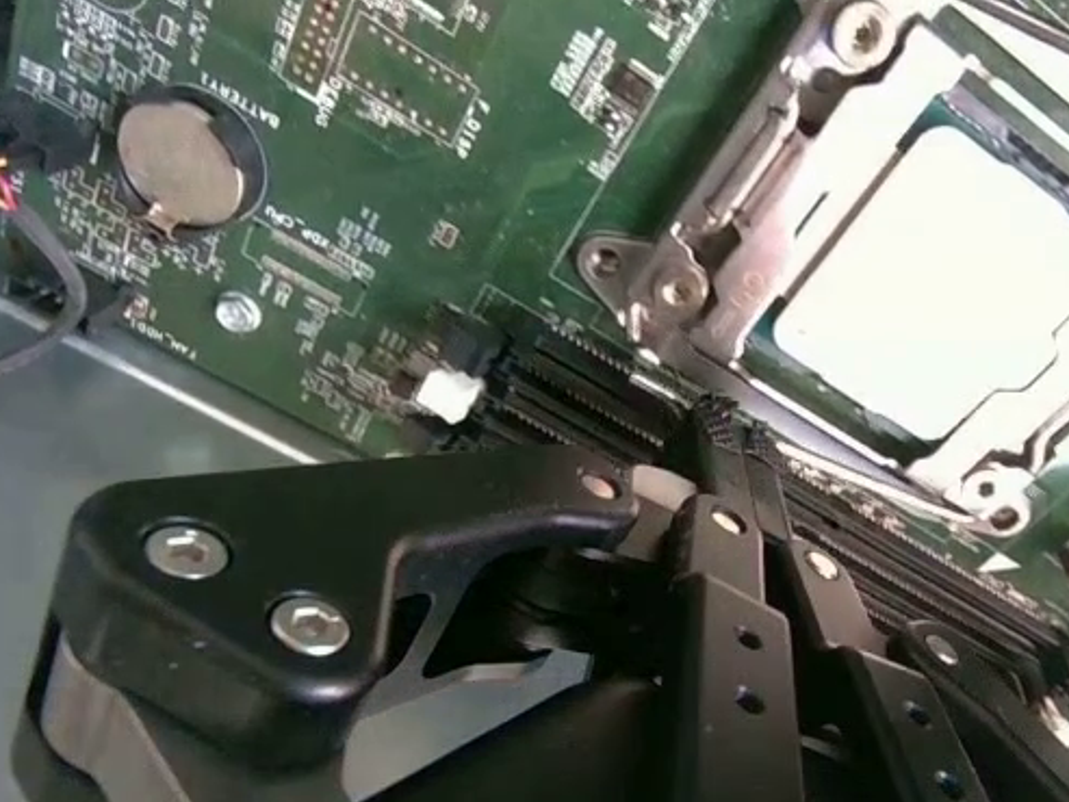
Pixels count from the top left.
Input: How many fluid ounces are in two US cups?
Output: Two US cups hold 16 US fluid ounces.
Input: Would a 1 centimeter slot accommodate the coin battery seen at (170, 157) widthwise? True or false?
Output: false
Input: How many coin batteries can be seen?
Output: One
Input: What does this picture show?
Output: A black robotic hand with metal fasteners reaches over a green computer circuit board with a processor socket and memory slots.
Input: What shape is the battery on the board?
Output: Round, like a coin
